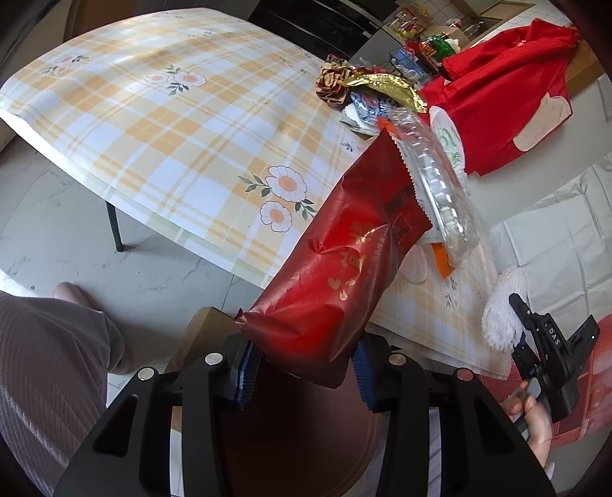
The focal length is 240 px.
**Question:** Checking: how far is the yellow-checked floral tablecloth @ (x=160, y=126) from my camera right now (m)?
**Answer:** 0.143 meters

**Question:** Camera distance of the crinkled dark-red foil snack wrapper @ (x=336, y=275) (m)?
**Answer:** 0.086 meters

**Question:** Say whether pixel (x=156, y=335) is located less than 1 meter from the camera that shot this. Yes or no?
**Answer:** yes

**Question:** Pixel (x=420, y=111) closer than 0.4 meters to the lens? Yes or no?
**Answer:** yes

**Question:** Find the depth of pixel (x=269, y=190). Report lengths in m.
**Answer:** 0.179 meters

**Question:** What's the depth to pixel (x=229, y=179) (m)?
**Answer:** 0.162 meters

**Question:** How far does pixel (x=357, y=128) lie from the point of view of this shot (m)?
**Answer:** 0.306 meters

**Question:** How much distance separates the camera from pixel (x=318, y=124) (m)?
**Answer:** 0.267 meters

